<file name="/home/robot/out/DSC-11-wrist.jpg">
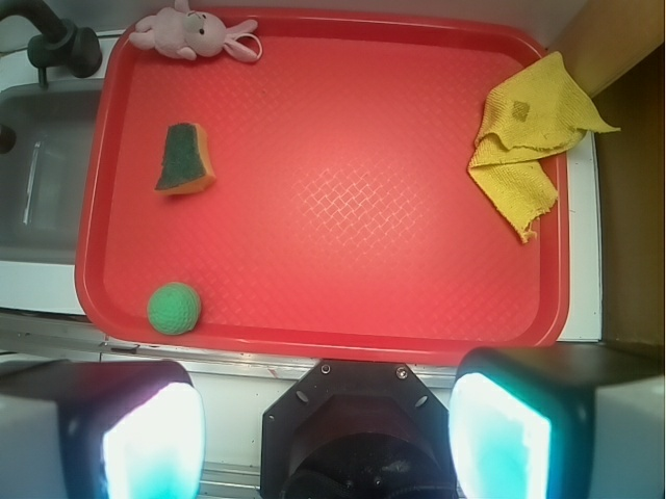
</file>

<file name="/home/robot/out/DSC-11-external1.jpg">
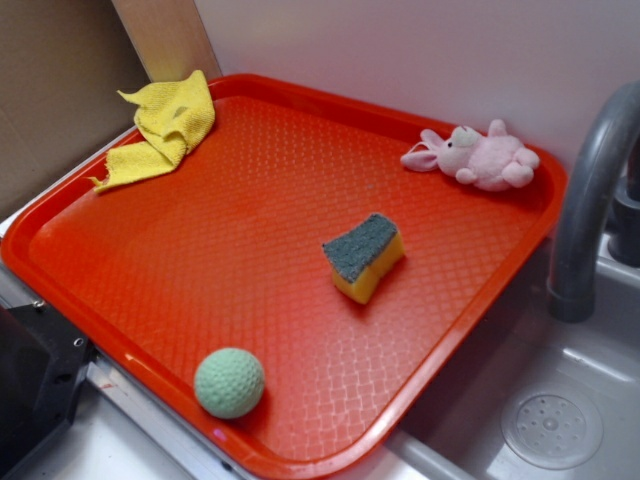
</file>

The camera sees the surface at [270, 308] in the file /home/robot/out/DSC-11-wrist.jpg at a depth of 0.29 m.
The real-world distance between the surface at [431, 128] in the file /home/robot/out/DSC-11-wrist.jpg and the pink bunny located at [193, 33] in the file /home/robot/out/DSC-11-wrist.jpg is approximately 0.22 m.
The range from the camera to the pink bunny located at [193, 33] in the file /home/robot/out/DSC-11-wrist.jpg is 0.28 m.
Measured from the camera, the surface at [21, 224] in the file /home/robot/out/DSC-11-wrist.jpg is 0.30 m away.
